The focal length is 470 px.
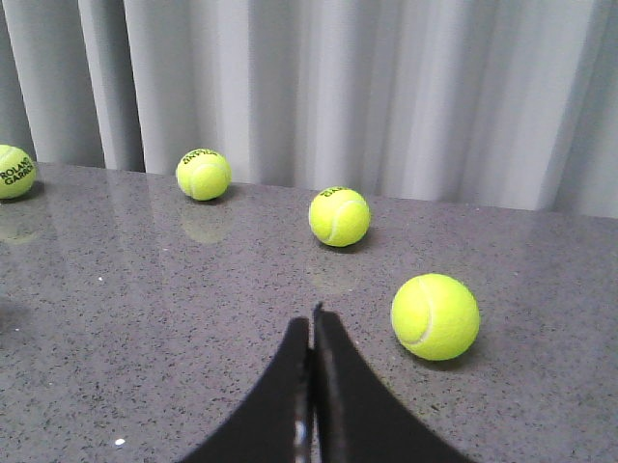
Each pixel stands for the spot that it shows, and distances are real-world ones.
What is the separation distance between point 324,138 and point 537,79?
0.273 metres

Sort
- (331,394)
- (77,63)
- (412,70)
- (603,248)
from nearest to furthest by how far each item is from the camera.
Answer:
(331,394) < (603,248) < (412,70) < (77,63)

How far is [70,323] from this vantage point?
15.98 inches

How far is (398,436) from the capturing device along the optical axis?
6.6cm

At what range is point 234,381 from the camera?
1.162 ft

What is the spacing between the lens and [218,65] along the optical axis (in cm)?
63.5

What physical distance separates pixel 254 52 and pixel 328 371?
0.574m

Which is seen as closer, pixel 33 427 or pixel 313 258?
pixel 33 427

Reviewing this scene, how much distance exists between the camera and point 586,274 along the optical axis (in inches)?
19.85

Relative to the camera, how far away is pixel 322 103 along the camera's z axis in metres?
0.639

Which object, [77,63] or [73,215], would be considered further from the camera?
[77,63]

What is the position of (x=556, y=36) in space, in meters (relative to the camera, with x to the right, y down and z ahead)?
(0.292, -0.215, 0.558)

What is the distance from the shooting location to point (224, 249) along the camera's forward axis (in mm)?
521

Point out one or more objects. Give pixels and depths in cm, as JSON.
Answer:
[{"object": "tennis ball", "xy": [435, 315], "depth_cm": 35.0}]

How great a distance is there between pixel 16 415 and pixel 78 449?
57 mm

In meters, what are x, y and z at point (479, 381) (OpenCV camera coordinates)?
(0.131, 0.122, 0.362)

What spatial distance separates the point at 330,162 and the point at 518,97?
25.3 centimetres

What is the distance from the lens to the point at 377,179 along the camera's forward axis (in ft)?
2.294
